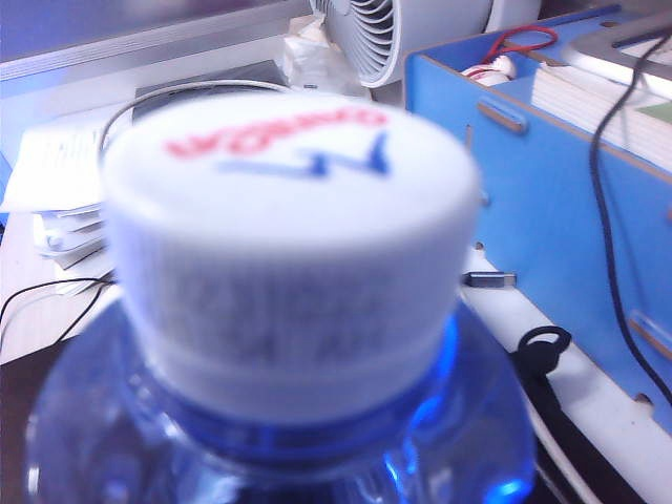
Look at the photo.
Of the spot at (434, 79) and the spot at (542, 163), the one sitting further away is the spot at (434, 79).
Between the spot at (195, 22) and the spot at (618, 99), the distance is 51.7cm.
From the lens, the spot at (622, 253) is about 22.5cm away.
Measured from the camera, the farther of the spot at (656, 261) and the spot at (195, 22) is the spot at (195, 22).
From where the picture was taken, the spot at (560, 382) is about 25.6cm away.
